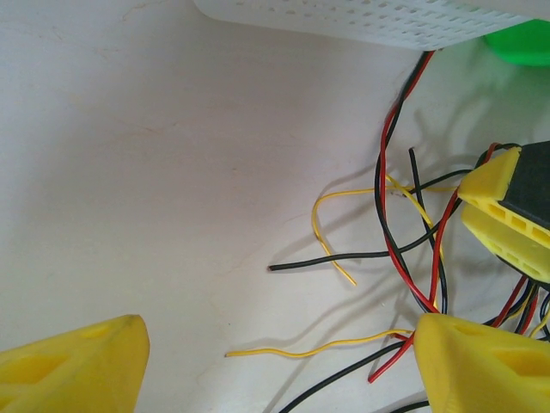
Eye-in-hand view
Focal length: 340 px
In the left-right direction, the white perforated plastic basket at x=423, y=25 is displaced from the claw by 0.086 m right.
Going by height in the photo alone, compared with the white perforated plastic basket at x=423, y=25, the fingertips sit lower.
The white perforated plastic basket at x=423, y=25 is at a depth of 0.201 m.
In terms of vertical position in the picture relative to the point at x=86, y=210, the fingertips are further down.
